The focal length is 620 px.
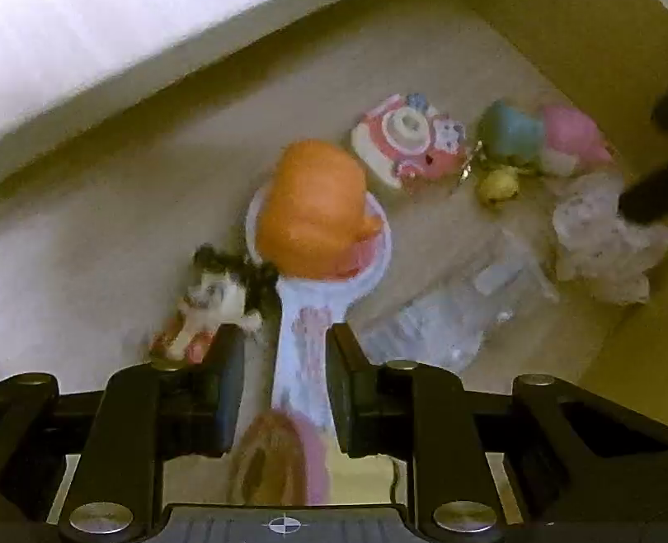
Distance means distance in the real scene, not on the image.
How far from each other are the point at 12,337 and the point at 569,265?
0.278m

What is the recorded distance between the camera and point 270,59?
322 mm

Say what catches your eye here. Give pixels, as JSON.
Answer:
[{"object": "round paddle-shaped tag", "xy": [309, 304]}, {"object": "pink-and-yellow cupcake toy", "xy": [275, 460]}]

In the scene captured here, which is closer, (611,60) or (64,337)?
(64,337)

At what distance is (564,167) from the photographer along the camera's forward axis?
330 millimetres

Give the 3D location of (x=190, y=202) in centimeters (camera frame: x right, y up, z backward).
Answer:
(-6.6, 3.1, -27.8)

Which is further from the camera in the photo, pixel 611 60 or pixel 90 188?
pixel 611 60

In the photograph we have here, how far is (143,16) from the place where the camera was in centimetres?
15.8

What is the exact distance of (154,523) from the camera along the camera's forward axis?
0.063 meters

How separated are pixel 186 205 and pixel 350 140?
95mm

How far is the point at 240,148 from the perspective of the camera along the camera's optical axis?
0.973 feet

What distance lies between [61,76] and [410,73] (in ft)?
0.811

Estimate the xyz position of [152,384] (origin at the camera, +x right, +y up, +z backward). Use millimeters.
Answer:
(-28, -18, -93)

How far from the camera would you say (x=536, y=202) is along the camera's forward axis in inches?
13.54

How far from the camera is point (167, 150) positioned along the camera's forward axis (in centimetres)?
28.4

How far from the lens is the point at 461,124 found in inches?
13.02

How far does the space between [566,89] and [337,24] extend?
16.0 cm

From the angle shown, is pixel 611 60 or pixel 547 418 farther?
pixel 611 60
